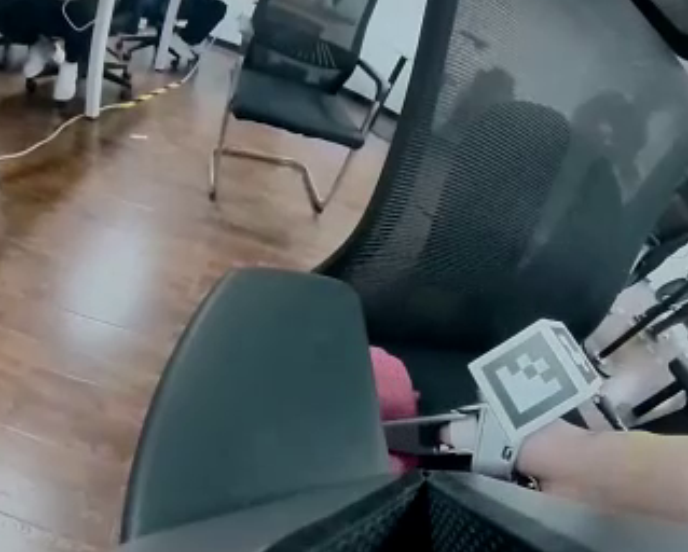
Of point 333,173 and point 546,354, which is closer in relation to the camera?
point 546,354

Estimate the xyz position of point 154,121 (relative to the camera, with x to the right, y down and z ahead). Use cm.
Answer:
(-95.8, -77.2, 153.3)

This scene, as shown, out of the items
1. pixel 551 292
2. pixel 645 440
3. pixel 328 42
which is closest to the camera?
pixel 645 440

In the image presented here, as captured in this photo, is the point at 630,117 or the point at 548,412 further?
the point at 630,117

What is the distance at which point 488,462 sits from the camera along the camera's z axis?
0.182m

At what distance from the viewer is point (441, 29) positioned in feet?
0.733

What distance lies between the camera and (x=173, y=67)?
2.149 metres

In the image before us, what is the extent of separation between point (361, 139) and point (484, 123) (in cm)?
90.3

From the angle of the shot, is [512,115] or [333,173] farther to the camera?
[333,173]

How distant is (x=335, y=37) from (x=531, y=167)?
49.36 inches

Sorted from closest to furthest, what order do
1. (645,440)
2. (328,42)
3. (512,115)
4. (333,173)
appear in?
(645,440), (512,115), (328,42), (333,173)

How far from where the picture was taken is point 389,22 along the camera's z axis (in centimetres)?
236.7

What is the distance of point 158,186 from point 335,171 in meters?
0.853

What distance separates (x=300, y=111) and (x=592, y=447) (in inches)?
45.48

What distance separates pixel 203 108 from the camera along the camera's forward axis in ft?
5.843

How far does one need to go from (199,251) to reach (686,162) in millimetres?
1168

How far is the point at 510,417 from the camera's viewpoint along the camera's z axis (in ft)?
0.584

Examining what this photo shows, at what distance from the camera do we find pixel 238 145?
1.587m

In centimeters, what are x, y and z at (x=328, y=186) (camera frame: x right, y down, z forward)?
(-7.7, -42.5, 156.8)

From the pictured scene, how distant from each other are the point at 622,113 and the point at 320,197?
1293mm

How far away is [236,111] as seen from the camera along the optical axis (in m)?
0.951

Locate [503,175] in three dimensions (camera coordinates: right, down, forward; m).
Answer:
(0.145, -0.098, 0.278)

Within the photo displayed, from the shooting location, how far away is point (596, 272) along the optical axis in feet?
1.139
